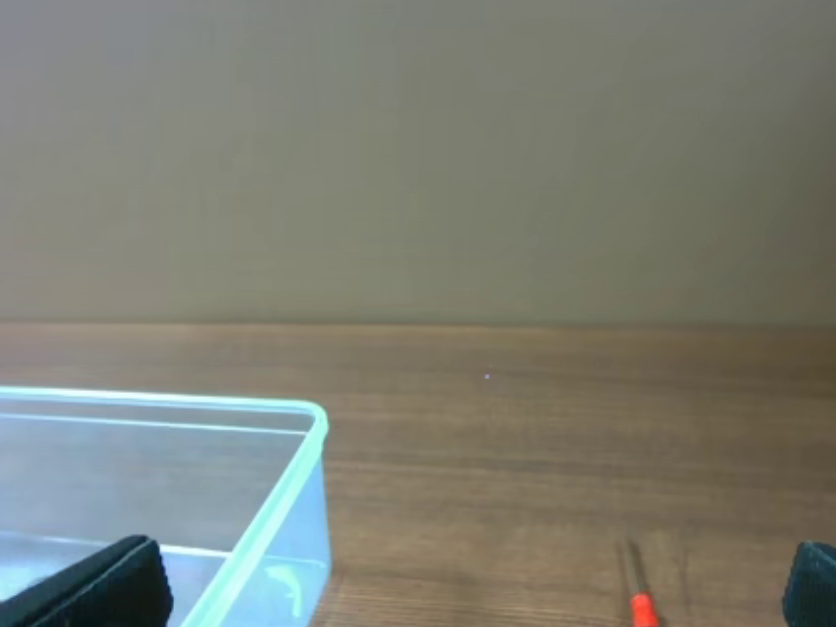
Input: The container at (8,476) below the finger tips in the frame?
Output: No
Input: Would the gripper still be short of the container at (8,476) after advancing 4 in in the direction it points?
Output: Yes
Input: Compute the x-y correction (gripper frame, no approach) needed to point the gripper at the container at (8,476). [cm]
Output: Left: 27.0 cm / down: 15.1 cm
